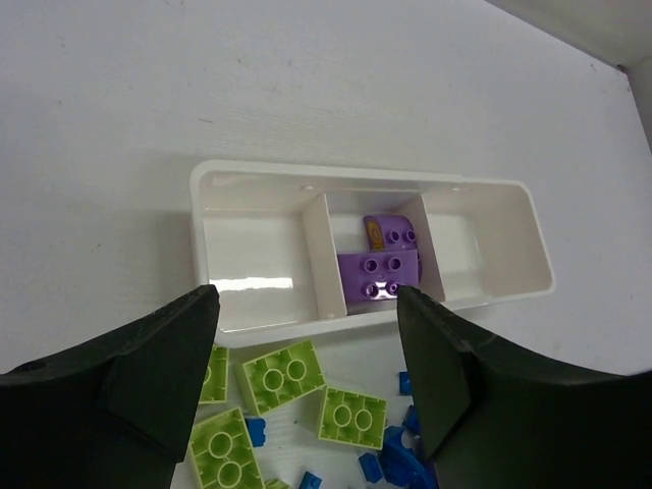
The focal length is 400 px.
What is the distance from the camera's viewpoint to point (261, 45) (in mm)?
327

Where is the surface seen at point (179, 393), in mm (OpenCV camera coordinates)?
(-40, 39, 108)

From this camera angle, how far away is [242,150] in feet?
0.960

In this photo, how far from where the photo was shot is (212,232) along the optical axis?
262mm

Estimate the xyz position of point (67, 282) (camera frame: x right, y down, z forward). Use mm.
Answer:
(-145, 18, 219)

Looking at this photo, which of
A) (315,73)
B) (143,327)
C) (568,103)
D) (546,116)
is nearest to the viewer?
(143,327)

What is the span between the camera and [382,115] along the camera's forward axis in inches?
14.57

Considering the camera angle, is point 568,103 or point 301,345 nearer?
point 301,345

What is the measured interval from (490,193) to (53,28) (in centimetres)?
34.0

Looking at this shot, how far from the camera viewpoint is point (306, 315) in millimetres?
280

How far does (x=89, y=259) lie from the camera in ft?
0.746

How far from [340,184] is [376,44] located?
212 mm

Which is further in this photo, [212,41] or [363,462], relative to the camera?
[212,41]

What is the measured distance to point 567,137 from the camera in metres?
0.525

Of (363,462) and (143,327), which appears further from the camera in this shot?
(363,462)

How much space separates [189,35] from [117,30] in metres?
0.050

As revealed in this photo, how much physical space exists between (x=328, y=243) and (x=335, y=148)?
0.110 m

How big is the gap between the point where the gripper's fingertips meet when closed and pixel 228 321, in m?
0.123

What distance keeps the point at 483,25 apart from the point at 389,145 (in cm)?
27.3

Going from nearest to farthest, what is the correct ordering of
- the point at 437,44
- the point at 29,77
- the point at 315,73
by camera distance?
1. the point at 29,77
2. the point at 315,73
3. the point at 437,44

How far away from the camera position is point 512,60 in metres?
0.512

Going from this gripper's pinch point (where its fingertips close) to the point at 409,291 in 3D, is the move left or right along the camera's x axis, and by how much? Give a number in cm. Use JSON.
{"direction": "right", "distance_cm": 3.3}

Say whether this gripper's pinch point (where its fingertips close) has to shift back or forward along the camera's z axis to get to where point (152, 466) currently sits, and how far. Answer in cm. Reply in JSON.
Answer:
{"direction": "back", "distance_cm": 5.8}

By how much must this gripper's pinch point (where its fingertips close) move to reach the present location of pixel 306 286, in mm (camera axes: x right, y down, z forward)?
(-10, 10, 134)

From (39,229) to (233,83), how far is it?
0.169 m

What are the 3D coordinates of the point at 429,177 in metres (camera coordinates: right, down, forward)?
(0.073, -0.053, 0.288)

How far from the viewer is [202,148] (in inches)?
10.96
